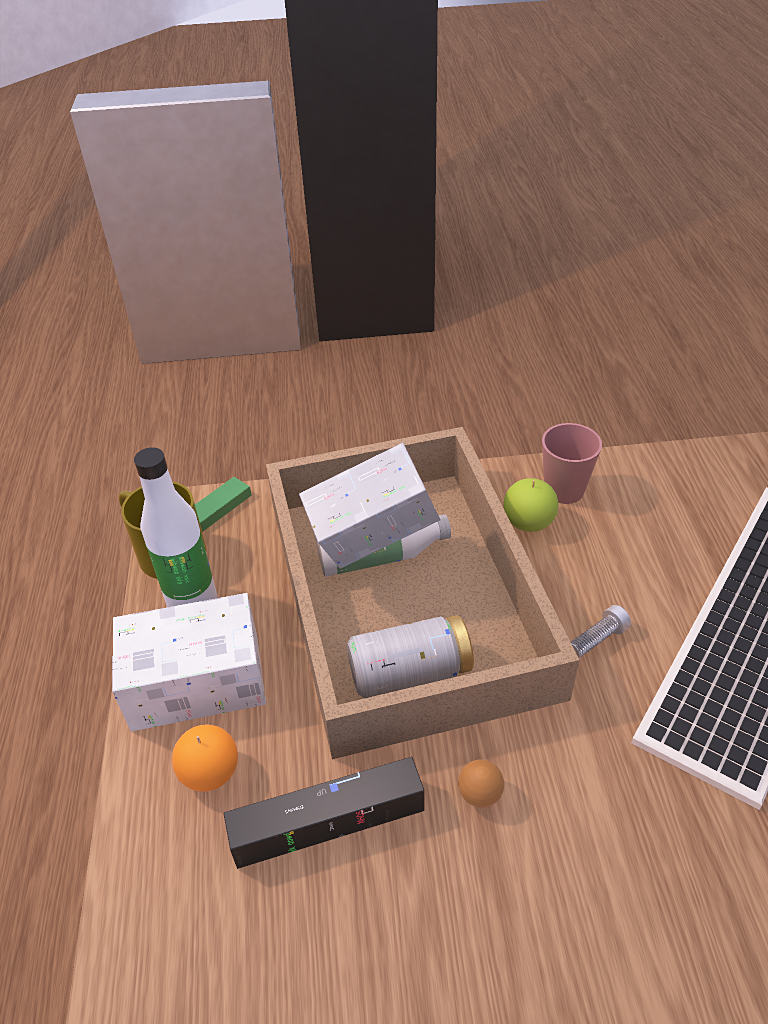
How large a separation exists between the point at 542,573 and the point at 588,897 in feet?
1.256

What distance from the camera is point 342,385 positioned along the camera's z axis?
2350 mm

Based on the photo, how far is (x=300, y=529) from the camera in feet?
3.626

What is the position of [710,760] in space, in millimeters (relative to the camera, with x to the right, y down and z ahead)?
(321, 244, 847)

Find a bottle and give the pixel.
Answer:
(172, 535)

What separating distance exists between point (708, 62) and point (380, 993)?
4371 mm

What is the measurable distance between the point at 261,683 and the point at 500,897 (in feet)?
1.025

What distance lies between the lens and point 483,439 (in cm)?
217.4

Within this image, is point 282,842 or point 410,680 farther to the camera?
point 410,680

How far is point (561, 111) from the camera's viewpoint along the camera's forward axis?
3.640 metres

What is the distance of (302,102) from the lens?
6.644 feet

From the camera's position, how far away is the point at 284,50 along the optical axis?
14.104ft

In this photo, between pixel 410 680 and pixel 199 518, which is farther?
pixel 199 518

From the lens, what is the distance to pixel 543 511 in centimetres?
105.2

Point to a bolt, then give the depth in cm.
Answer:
(602, 629), 95.5 cm

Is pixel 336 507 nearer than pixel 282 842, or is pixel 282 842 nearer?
pixel 282 842

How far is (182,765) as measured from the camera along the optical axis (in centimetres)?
82.6

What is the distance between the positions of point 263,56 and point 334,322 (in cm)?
251.2

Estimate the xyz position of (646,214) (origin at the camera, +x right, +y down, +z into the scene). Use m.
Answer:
(0.907, -1.028, 2.978)
